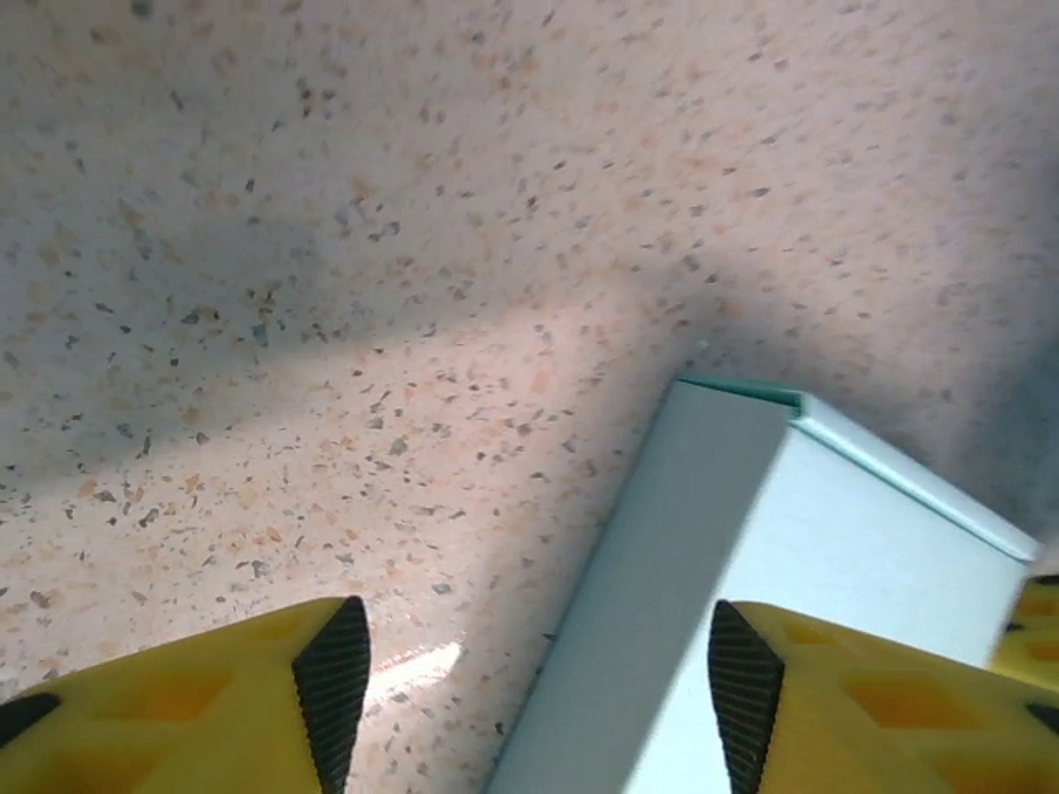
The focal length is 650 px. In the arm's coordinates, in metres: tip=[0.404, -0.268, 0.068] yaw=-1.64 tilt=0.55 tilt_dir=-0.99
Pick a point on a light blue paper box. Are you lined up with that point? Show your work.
Light blue paper box: pixel (763, 497)
Spot straight below the gripper: (429, 517)
Offset right in the picture ≈ 0.056 m
Offset up in the picture ≈ 0.009 m
Picture right, in the arm's axes = (cos(yaw), sin(yaw)) = (cos(-1.64), sin(-1.64)) = (-0.069, -0.998)
Picture up, in the arm's axes = (-sin(yaw), cos(yaw)) = (0.998, -0.069)
Move = offset right · picture right + offset up · picture up = 0.056 · (-0.069, -0.998) + 0.009 · (0.998, -0.069) = (0.005, -0.057) m
New position = tip + move = (0.404, -0.268) + (0.005, -0.057) = (0.409, -0.325) m
Length of the move = √(0.005² + (-0.057)²) = 0.057 m
Lined up (within 0.02 m)? 0.057 ≥ 0.02, so no
